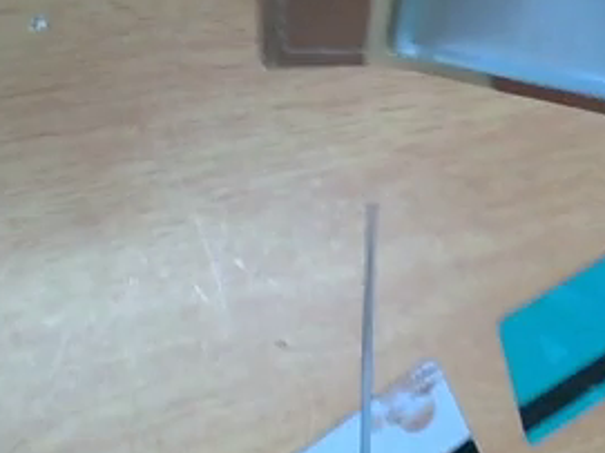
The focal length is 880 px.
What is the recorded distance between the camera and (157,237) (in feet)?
0.67

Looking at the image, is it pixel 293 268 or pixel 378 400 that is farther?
pixel 378 400

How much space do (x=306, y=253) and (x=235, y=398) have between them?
0.04 m

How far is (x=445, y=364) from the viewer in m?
0.26

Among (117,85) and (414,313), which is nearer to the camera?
(117,85)

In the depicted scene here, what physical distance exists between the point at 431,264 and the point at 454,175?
0.03 m

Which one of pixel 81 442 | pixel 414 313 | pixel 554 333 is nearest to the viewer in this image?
pixel 81 442

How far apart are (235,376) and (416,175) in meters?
0.07

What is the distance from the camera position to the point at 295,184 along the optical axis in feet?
0.71

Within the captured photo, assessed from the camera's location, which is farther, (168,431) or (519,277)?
(519,277)

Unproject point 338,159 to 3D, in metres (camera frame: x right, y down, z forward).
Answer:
(0.009, -0.016, 0.218)

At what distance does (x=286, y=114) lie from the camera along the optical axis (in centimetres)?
20.9

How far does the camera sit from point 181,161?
0.20 metres

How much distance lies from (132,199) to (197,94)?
0.090 feet

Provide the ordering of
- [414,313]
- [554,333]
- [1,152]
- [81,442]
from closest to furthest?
[1,152]
[81,442]
[414,313]
[554,333]

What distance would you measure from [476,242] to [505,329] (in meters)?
0.03

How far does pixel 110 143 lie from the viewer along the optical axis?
0.19 meters

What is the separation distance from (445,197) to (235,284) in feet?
0.20

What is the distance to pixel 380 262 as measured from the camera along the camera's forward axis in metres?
0.23

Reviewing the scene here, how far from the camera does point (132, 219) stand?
0.20 m

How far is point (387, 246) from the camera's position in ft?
0.76

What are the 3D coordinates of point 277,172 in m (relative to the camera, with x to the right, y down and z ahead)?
(-0.006, -0.012, 0.213)

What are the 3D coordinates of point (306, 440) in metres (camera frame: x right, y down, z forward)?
(0.001, 0.061, 0.243)
